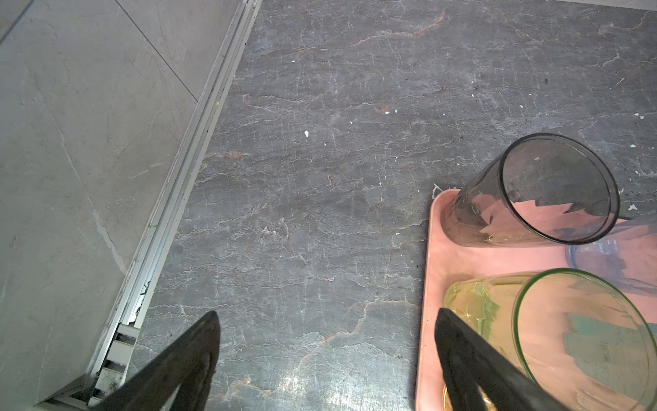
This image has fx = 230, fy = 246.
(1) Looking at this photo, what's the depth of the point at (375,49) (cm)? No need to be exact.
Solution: It's 40 centimeters away.
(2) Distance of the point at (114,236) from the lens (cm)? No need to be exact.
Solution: That's 33 centimeters.
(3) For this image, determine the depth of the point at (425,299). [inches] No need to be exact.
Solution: About 11 inches from the camera.
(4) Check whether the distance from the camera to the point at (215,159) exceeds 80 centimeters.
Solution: No.
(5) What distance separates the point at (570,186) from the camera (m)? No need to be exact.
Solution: 0.20 meters.
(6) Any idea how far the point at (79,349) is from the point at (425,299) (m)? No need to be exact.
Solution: The distance is about 0.46 meters.
